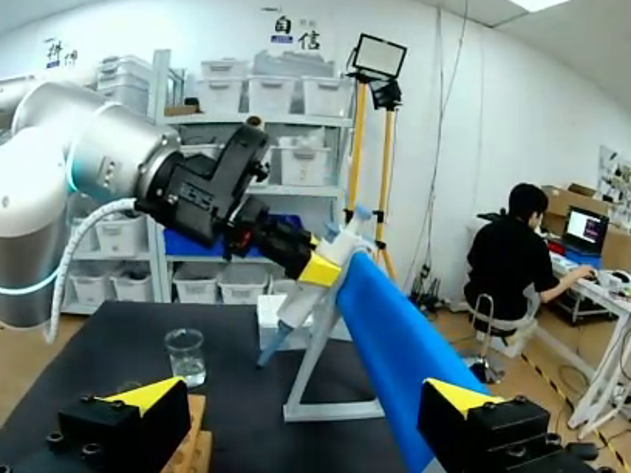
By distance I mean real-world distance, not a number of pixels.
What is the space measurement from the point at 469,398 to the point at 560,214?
3.22 m

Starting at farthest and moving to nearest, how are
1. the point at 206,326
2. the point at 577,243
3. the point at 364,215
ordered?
the point at 577,243, the point at 206,326, the point at 364,215

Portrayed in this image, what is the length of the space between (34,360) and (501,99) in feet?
13.62

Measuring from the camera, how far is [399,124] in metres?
2.40

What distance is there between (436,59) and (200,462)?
2908 millimetres

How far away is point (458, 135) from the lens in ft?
8.17

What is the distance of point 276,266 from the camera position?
89.64 inches

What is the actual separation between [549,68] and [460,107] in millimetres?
1406

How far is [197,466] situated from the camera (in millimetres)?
299

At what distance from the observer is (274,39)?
83.45 inches

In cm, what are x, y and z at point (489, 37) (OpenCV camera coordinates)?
(160.9, -189.3, 230.7)

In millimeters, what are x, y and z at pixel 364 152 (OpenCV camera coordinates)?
(366, -639, 2392)

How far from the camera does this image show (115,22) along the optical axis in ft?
6.09

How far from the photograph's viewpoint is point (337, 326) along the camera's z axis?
668 mm

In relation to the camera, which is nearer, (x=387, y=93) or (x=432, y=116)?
(x=387, y=93)

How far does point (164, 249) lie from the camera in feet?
6.07

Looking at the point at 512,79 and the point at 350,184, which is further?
the point at 512,79

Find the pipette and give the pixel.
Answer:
(286, 316)
